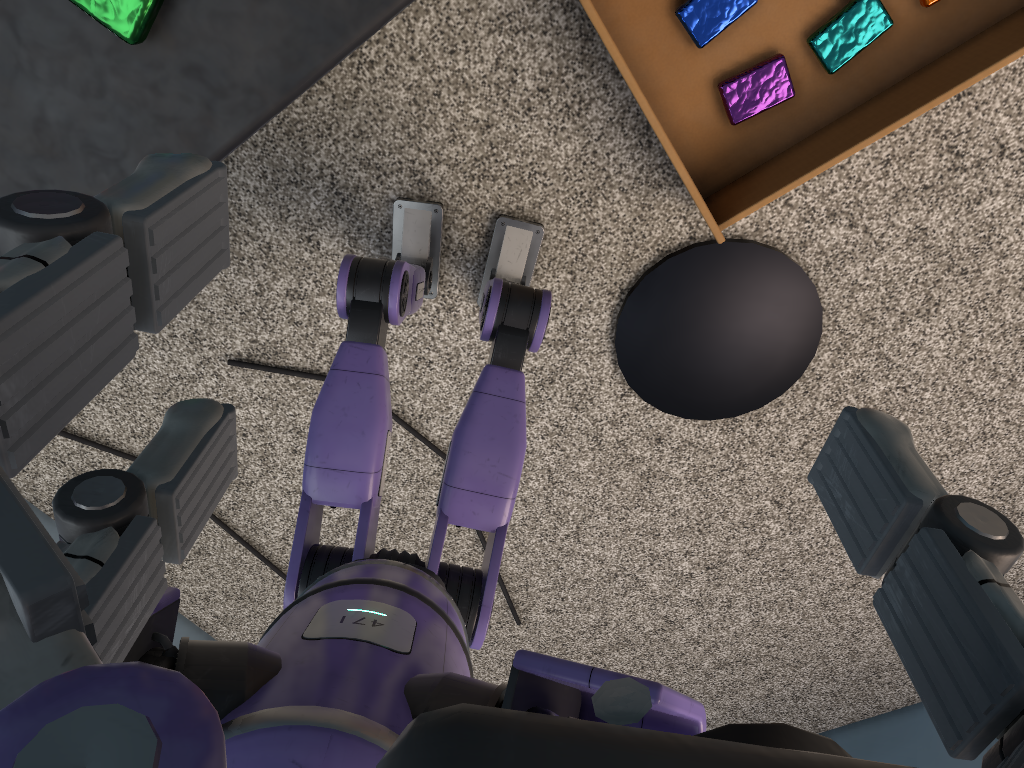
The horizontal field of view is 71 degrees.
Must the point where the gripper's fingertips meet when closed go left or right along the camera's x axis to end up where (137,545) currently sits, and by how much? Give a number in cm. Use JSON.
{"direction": "left", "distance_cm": 6.9}

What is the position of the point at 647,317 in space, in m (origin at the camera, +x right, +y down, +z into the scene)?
(0.285, -0.140, 1.512)

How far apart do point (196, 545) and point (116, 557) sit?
208.9 centimetres

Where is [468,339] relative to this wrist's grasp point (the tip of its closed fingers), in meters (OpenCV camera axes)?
(-0.102, -0.101, 1.450)

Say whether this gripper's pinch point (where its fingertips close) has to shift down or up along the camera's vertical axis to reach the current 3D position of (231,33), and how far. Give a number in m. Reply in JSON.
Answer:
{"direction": "up", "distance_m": 0.304}

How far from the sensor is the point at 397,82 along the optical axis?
4.321 feet

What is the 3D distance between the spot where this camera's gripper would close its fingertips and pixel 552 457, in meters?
1.634

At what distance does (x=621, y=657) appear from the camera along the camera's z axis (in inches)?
85.95

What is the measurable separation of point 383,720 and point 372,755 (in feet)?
0.110

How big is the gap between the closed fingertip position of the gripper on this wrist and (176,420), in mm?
76

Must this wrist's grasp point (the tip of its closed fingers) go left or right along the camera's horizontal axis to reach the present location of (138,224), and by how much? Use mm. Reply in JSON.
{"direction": "left", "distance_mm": 60}

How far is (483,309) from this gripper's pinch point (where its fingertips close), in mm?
905

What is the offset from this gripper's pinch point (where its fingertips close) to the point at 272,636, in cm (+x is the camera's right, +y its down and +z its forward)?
(-21.4, 21.9, 47.3)

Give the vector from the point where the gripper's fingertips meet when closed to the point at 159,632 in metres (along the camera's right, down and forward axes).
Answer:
(-0.264, 0.181, 0.373)

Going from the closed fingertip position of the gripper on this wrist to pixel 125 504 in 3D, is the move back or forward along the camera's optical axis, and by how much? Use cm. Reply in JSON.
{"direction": "back", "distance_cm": 2.6}

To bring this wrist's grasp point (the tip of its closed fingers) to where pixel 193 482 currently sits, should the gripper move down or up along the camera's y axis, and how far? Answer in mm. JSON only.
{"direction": "down", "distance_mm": 18}

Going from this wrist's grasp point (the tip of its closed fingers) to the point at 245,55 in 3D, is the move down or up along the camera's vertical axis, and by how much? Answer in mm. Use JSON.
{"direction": "up", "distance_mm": 289}

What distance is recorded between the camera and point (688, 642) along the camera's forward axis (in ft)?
6.994

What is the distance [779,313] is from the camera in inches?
58.32

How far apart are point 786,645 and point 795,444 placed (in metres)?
0.753
